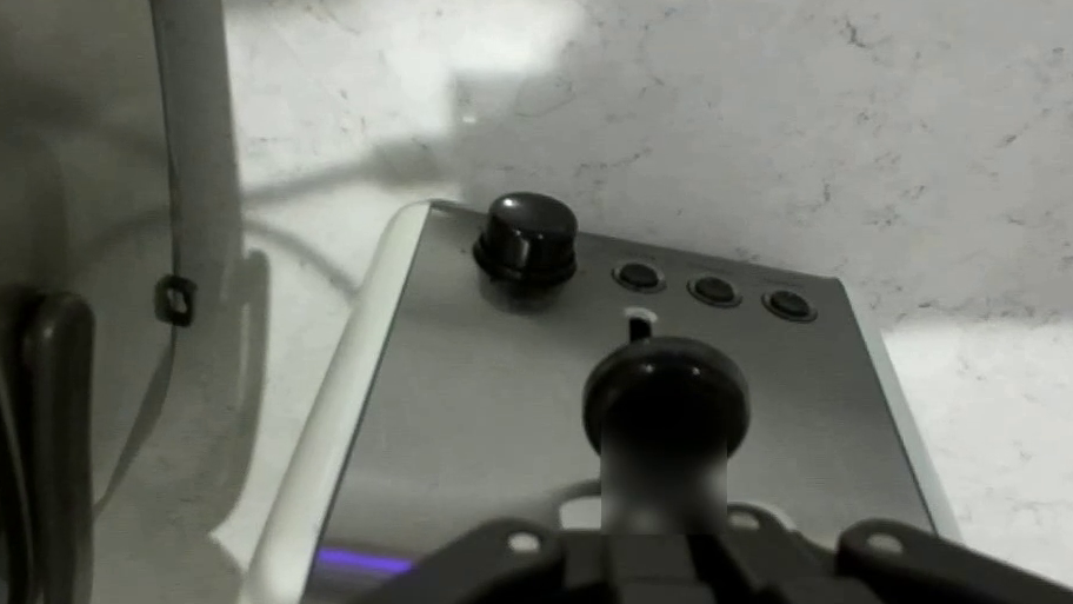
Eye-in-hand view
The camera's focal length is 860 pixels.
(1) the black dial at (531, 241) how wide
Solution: 2.6cm
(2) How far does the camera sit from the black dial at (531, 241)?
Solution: 23.0cm
